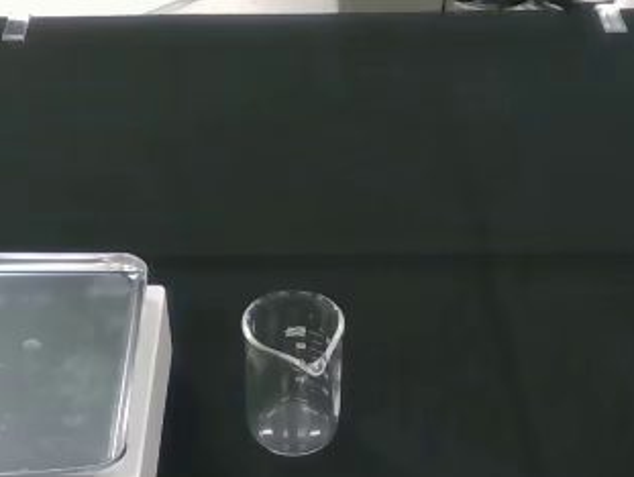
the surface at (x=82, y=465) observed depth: 56.3 cm
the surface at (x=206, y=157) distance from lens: 89.4 cm
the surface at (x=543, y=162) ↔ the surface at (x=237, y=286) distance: 25.7 cm
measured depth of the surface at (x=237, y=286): 78.1 cm
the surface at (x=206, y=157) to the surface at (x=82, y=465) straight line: 36.9 cm
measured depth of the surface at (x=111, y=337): 63.2 cm
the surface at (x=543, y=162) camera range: 90.0 cm
